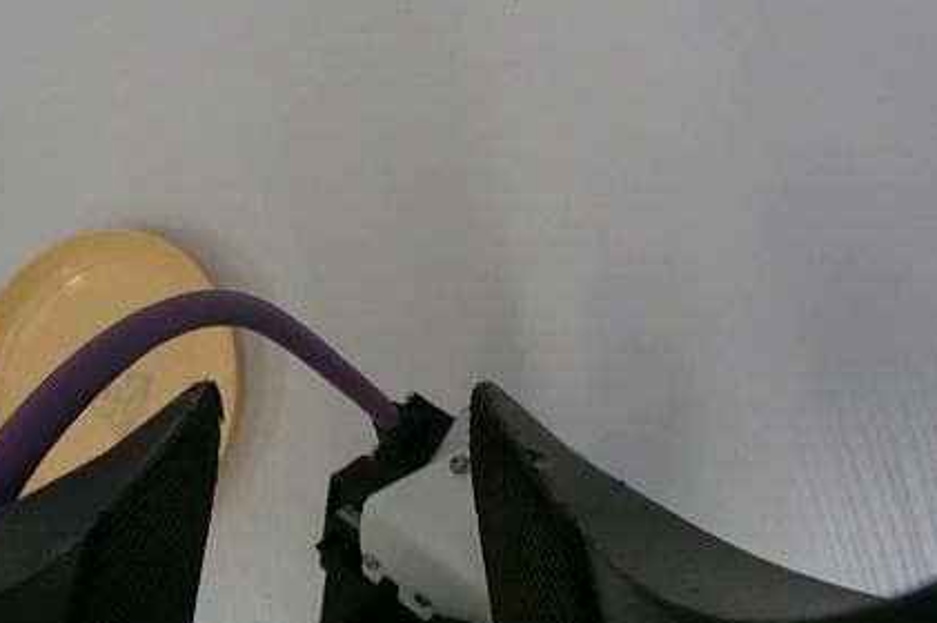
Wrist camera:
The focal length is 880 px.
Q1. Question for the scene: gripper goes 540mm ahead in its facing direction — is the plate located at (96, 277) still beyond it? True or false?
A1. False.

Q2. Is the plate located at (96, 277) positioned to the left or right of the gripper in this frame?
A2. Left.

